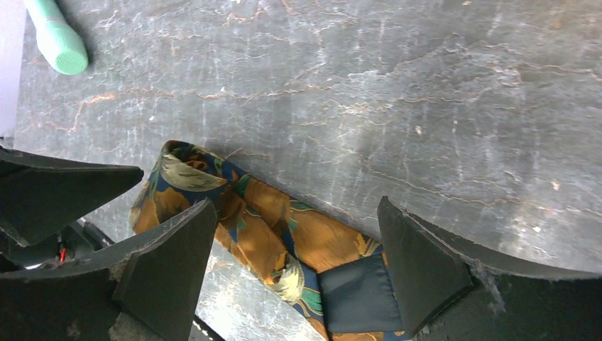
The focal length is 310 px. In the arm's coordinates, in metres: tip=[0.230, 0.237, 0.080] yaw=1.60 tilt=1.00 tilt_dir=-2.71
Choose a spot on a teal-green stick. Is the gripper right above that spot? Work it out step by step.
Teal-green stick: at (61, 47)
Where the gripper would land: (350, 196)
Gap right in the picture ≈ -0.335 m
Gap up in the picture ≈ 0.158 m
Picture right, in the arm's axes = (cos(yaw), sin(yaw)) = (cos(1.60), sin(1.60)) = (-0.029, 1.000)
Picture up, in the arm's axes = (-sin(yaw), cos(yaw)) = (-1.000, -0.029)
Move = gap right × picture right + gap up × picture up = -0.335 × (-0.029, 1.000) + 0.158 × (-1.000, -0.029) = (-0.148, -0.340) m
Target = tip + move = (0.230, 0.237) + (-0.148, -0.340) = (0.082, -0.103) m
Length of the move = √((-0.148)² + (-0.340)²) = 0.371 m
Lined up (within 0.02 m)? 0.371 ≥ 0.02, so no
